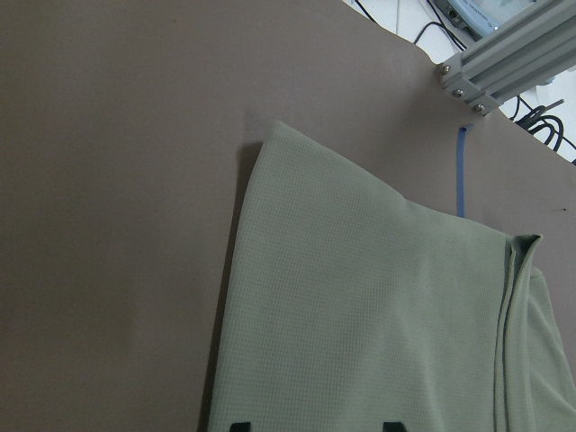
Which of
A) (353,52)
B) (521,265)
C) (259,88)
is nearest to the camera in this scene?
(259,88)

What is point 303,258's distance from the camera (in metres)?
0.27

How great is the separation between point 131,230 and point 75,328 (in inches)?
2.14

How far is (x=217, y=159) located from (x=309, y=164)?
0.211 ft

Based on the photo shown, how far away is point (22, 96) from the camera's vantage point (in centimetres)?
20.9

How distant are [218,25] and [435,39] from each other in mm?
476

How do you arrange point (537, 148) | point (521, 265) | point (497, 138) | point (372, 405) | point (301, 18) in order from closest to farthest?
point (372, 405), point (301, 18), point (521, 265), point (497, 138), point (537, 148)

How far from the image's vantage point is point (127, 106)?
0.779ft

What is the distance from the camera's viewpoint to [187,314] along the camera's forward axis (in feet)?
0.73

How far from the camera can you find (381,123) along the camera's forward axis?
35.2cm

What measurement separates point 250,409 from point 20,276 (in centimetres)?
13.1

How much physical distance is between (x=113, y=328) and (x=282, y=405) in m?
0.10

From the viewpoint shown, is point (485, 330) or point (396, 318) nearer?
point (396, 318)

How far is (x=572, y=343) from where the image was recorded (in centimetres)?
41.4

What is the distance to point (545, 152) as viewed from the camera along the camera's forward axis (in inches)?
19.74

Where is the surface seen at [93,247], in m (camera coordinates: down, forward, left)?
(0.015, 0.207, 0.097)

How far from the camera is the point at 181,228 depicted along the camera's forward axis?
234 mm

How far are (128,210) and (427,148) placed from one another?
267 mm

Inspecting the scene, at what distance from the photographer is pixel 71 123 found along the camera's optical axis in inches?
8.59

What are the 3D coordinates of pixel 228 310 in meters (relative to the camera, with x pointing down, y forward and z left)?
(0.051, 0.234, 0.034)

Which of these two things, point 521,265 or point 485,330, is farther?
point 521,265

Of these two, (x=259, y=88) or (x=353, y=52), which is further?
(x=353, y=52)

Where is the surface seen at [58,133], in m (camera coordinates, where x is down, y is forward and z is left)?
(-0.043, 0.213, 0.118)
